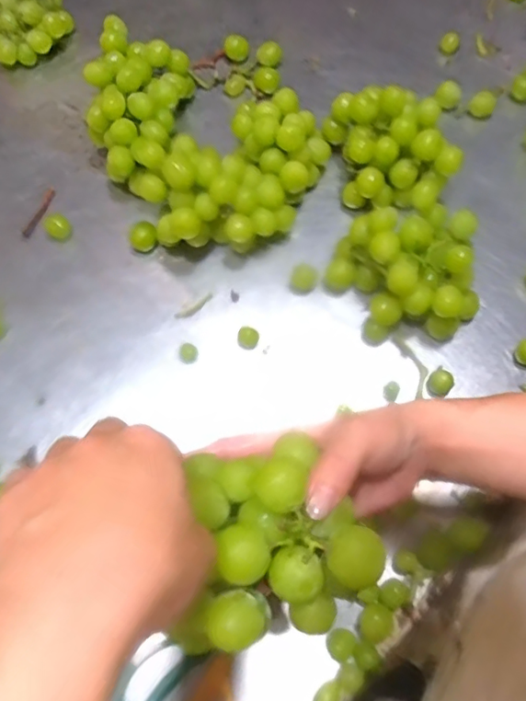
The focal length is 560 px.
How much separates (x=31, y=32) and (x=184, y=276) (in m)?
0.349

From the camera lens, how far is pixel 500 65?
643mm

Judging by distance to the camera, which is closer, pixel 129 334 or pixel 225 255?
pixel 129 334

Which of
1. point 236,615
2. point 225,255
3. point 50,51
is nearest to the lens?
point 236,615

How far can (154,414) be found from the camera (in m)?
0.497

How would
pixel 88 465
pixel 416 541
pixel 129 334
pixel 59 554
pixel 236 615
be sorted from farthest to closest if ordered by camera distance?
1. pixel 129 334
2. pixel 416 541
3. pixel 236 615
4. pixel 88 465
5. pixel 59 554

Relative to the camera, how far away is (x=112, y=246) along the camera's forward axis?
585 millimetres

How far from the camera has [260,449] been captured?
0.323 metres

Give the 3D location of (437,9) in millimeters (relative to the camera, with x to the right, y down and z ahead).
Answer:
(216, -422, 689)

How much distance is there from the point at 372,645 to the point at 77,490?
0.316m

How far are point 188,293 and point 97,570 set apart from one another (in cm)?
41.0

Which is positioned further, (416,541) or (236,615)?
(416,541)

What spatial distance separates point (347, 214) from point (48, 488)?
45.1 centimetres

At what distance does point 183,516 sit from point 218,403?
1.002 ft

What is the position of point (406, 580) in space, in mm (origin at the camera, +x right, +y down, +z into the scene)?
(113, 181, 439)

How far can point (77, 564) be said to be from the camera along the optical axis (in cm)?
16.8

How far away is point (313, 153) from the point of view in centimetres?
55.8

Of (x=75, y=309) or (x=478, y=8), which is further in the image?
(x=478, y=8)

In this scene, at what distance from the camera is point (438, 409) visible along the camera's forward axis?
32.8cm

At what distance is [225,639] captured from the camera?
249 mm

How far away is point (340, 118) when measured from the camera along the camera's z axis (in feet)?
1.776

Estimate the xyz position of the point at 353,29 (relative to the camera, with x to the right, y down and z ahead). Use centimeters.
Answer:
(10.8, -38.1, 66.2)

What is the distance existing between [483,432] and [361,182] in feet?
0.983
